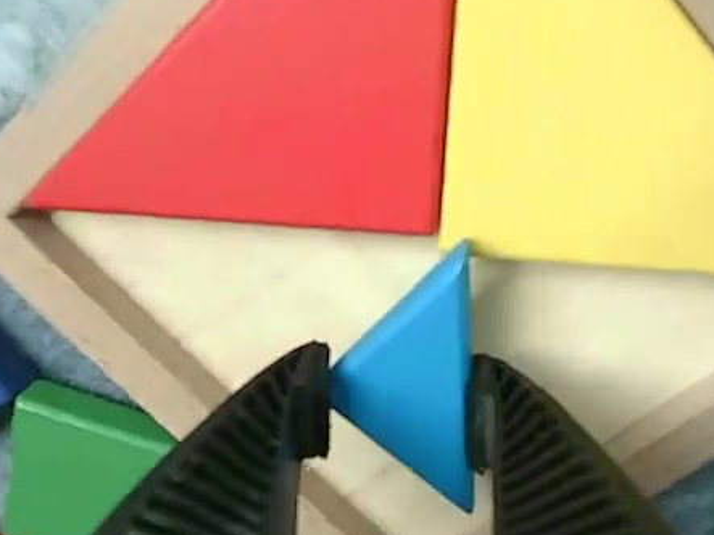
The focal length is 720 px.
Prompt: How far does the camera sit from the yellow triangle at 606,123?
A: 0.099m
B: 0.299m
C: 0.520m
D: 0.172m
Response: A

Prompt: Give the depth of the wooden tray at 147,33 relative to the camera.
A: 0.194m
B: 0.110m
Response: B

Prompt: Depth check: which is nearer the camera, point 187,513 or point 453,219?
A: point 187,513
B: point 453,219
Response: A

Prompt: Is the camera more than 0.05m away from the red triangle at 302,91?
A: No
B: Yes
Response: B

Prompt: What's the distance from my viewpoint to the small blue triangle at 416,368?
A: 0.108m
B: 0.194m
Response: A

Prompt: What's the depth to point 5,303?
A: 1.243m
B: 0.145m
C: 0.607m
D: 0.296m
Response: B

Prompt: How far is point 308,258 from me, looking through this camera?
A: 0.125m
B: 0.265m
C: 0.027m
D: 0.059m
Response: A

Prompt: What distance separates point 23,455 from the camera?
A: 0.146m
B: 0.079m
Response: A

